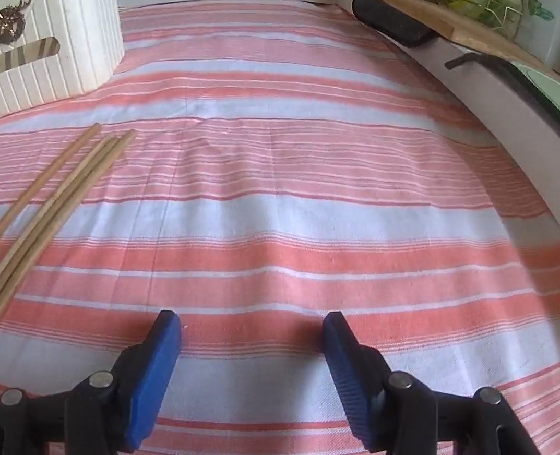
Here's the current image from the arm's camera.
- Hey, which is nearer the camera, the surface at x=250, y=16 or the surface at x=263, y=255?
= surface at x=263, y=255
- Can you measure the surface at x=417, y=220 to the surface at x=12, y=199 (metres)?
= 0.251
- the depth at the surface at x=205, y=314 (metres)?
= 0.124
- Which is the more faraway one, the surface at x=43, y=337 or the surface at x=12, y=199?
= surface at x=12, y=199
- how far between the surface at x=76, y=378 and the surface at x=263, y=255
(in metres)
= 0.097
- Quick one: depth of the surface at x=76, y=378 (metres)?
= 0.098
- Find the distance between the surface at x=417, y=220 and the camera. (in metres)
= 0.168
